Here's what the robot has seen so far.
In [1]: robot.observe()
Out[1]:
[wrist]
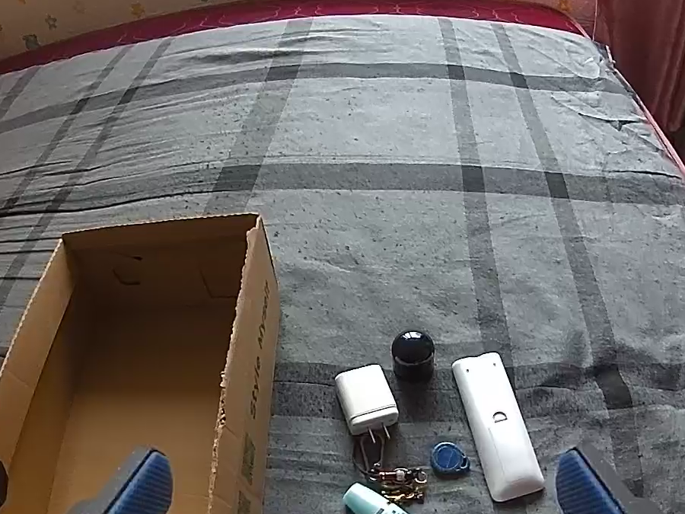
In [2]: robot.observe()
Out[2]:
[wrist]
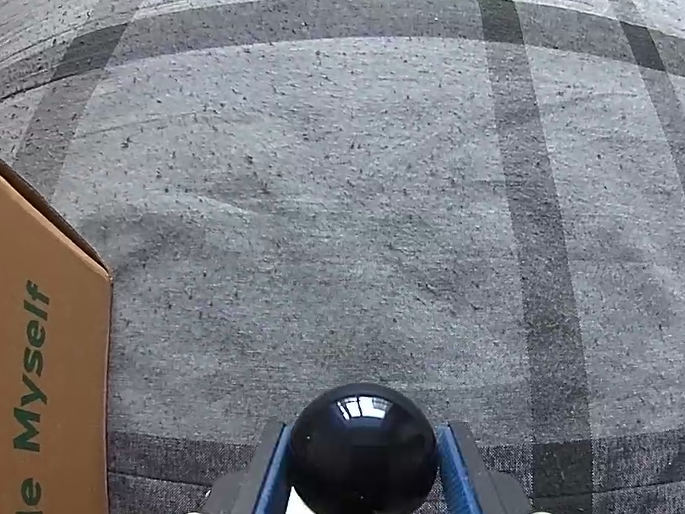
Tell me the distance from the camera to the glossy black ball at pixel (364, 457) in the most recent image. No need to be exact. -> approximately 101 millimetres
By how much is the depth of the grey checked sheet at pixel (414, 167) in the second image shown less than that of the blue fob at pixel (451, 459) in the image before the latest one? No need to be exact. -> 140 millimetres
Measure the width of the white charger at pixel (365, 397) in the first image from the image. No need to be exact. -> approximately 44 millimetres
